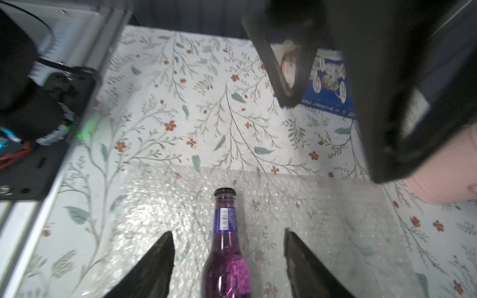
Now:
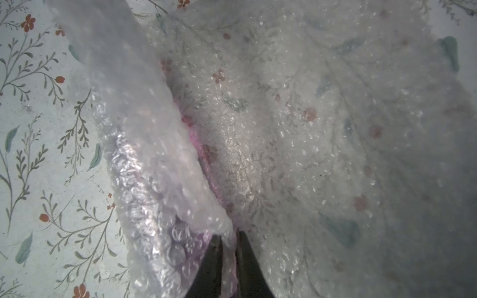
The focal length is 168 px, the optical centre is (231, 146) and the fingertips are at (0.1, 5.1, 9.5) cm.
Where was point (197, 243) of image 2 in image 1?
out of view
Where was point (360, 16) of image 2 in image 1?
[375, 234]
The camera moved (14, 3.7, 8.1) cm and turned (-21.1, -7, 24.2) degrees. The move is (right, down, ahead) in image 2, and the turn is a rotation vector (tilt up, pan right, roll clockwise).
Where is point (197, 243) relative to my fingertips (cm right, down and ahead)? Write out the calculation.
In image 1: out of view, so can't triangulate
Depth by eye ≈ 10.6 cm
Right of the camera ≈ -2.1 cm
Down from the camera ≈ 5.8 cm
Offset = (right, down, depth) − fingertips = (-2.1, 5.8, 10.6) − (0.1, 5.1, 9.5) = (-2.2, 0.7, 1.1) cm
Between the fingers? maybe
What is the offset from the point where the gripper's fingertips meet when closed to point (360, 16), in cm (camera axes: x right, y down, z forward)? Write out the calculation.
In image 1: (375, 234)
Lens distortion: small, but non-square pixels can throw off triangulation
Depth by eye ≈ 14.8 cm
Right of the camera ≈ 11.5 cm
Down from the camera ≈ -10.7 cm
Offset = (right, down, depth) − fingertips = (11.5, -10.7, 14.8) − (0.1, 5.1, 9.5) = (11.4, -15.8, 5.3) cm
Between the fingers? no
